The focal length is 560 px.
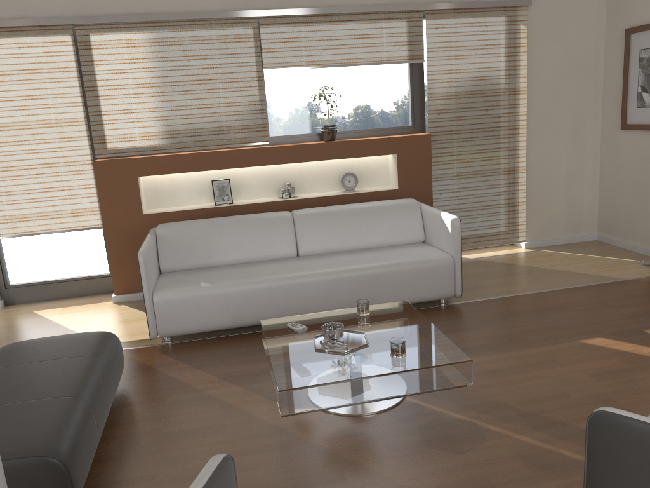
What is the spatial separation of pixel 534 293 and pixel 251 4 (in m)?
3.24

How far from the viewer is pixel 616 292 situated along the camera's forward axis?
419 centimetres

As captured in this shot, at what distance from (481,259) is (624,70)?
2.12m

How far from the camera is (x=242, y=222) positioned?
4364 millimetres

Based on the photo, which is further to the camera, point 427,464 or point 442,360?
point 442,360

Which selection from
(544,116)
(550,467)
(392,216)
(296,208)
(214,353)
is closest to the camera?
(550,467)

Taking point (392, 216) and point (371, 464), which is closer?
point (371, 464)

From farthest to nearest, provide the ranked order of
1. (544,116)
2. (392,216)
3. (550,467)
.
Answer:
(544,116)
(392,216)
(550,467)

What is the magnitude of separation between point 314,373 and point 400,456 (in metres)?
0.51

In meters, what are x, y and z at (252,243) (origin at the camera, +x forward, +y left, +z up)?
(4.34, 0.56, 0.00)

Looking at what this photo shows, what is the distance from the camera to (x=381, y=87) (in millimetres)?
5245

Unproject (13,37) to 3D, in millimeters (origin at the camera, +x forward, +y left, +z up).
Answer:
(4335, 2398, 1591)

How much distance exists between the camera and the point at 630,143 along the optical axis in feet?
16.9

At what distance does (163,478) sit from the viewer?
237 cm

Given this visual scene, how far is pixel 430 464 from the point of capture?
2339 millimetres

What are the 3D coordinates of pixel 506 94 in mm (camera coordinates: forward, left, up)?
(5223, -1687, 1381)

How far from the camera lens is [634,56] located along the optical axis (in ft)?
16.3

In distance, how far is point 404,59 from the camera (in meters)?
4.97

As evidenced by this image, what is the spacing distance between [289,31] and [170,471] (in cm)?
362

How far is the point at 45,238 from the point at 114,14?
1992 millimetres

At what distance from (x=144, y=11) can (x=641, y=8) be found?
13.7ft

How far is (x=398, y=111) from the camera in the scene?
17.5 ft

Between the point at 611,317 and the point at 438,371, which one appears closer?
the point at 438,371
